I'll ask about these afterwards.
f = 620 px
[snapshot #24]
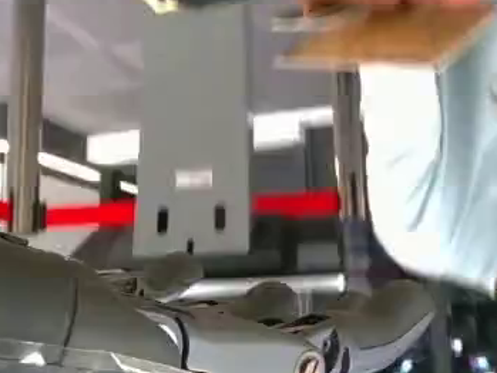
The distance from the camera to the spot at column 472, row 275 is six hundred ninety-six millimetres.
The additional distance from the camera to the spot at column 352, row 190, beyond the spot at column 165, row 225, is two hundred forty-five millimetres.
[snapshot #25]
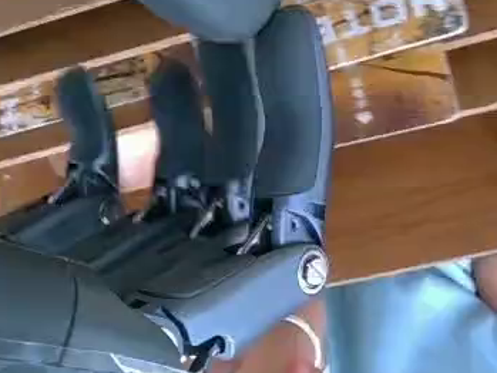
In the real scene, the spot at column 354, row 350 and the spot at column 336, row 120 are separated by six hundred twenty-five millimetres, point to point.
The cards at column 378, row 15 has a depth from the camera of one hundred seventy millimetres.
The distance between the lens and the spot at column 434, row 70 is one hundred eighty-five millimetres.
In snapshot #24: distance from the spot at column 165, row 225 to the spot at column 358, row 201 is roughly four hundred thirty-six millimetres
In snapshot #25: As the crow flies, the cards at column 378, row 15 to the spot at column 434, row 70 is twenty-eight millimetres.
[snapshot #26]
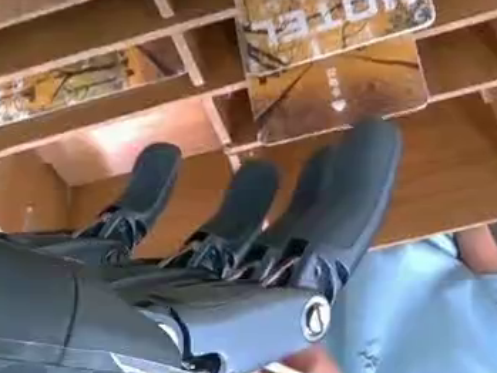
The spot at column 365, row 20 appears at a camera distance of one hundred seventy-five millimetres.
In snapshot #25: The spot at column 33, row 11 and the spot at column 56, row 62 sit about seventeen millimetres from each other.
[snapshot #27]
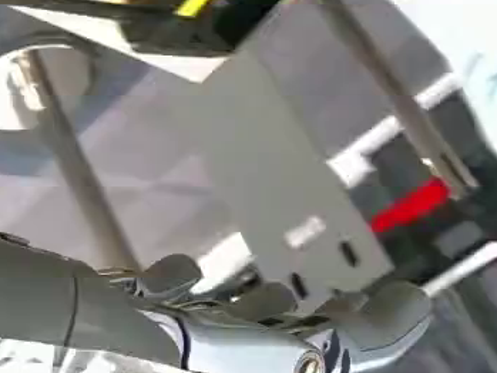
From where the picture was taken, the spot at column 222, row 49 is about five hundred fifty-two millimetres away.
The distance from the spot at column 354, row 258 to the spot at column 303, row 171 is one hundred seventy-two millimetres.
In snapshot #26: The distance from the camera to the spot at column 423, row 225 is two hundred forty-four millimetres.
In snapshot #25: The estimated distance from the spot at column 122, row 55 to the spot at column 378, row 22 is seventy-eight millimetres.
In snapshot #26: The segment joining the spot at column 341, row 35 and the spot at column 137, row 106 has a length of seventy-four millimetres.
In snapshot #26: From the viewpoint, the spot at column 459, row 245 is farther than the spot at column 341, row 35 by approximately seven hundred two millimetres.
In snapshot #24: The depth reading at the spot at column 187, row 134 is one thousand seventy millimetres.
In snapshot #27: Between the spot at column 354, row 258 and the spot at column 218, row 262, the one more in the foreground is the spot at column 354, row 258.
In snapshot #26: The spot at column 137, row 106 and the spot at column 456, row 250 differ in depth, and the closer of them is the spot at column 137, row 106.
